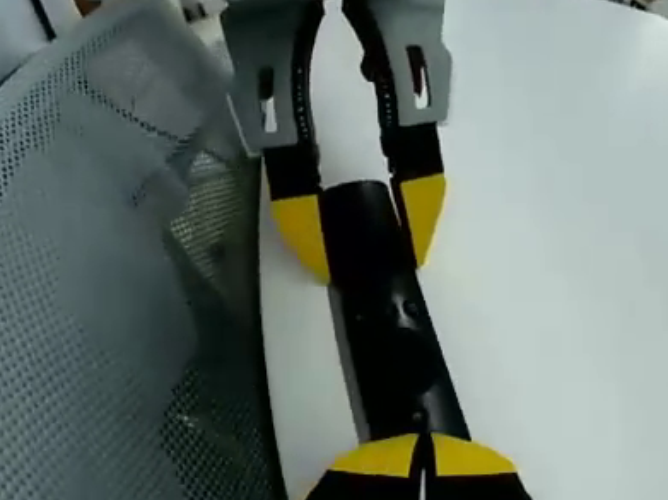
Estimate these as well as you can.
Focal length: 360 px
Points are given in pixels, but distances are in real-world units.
<question>What distance is there between point [363, 103] and point [416, 459]? Reply in plain English.</question>
<answer>Around 0.267 m.</answer>
<question>What distance is there between point [327, 81] and point [448, 84]? Reply in plain English.</question>
<answer>Around 0.207 m.</answer>
<question>What distance is there between point [494, 9] and point [559, 113]? Reply in plain English.</question>
<answer>Around 0.319 m.</answer>
<question>Point [416, 459] is how far from the camera? Reply in plain English.</question>
<answer>Approximately 0.090 m.</answer>
<question>Depth estimate for point [363, 103], please. Reply in plain English.</question>
<answer>0.284 m.</answer>
<question>what depth is point [530, 48] at
Reply in plain English.</question>
<answer>Approximately 0.332 m.</answer>
<question>depth of point [327, 81]
Reply in plain English.</question>
<answer>Its depth is about 0.317 m.</answer>
